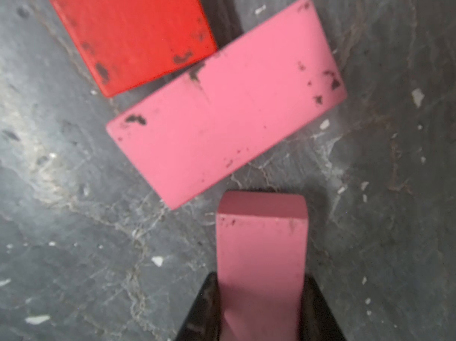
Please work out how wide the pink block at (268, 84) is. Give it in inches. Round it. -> Probably around 1 in.
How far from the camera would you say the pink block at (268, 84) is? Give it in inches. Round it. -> 3 in.
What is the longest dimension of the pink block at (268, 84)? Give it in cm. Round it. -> My estimate is 6 cm.
